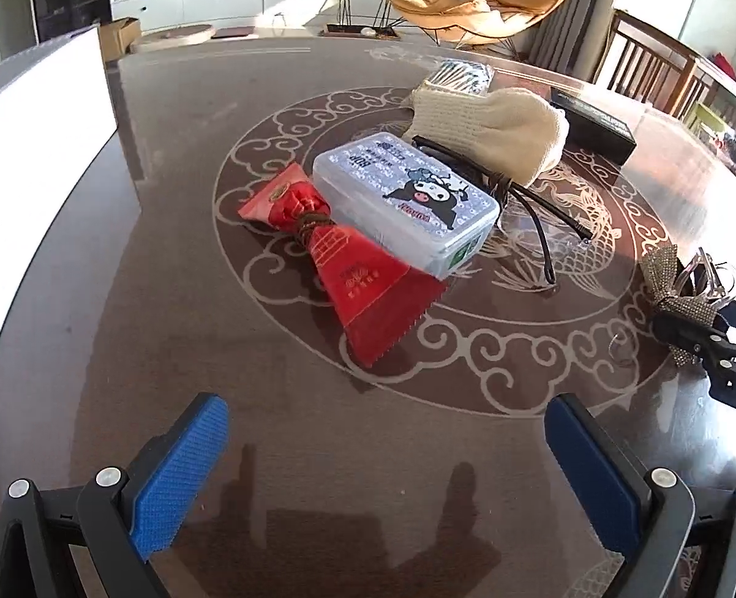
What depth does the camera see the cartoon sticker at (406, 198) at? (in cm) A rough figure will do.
About 18 centimetres.
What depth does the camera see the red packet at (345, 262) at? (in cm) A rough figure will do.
About 16 centimetres.
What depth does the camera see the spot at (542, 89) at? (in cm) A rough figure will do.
About 43 centimetres.
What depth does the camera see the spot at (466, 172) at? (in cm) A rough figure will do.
About 23 centimetres.
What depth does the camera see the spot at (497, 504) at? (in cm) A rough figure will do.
About 13 centimetres.
